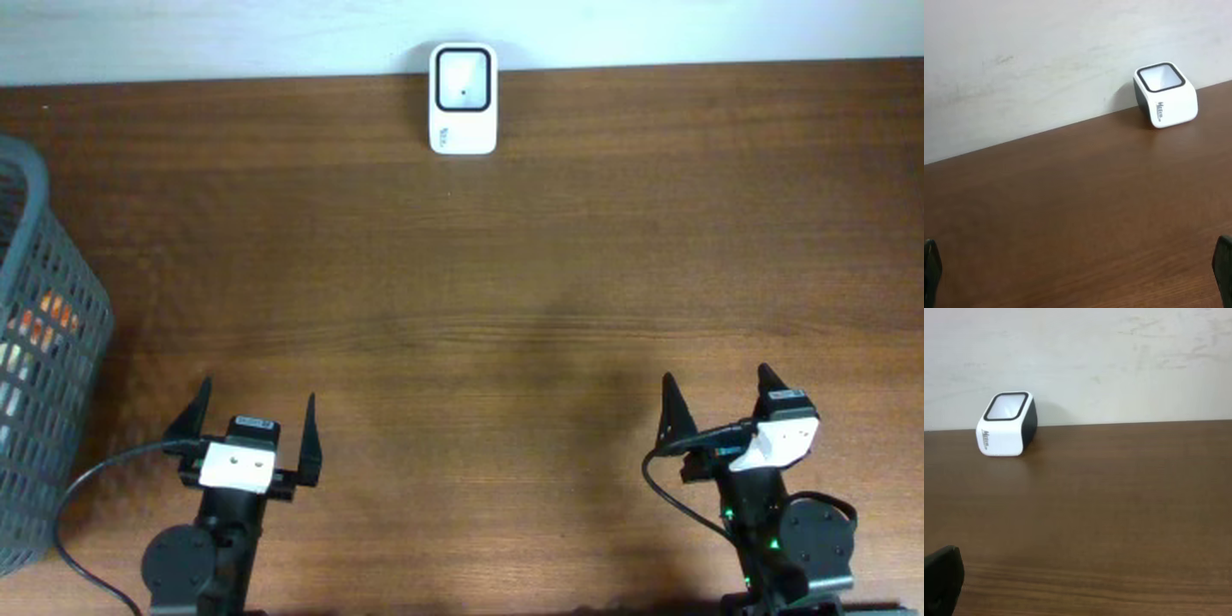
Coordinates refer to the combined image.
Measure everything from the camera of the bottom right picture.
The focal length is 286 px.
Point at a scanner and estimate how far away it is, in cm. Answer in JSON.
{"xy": [1007, 423], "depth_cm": 51.7}
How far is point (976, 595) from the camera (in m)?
0.283
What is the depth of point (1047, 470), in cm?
48.3
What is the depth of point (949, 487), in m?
0.463
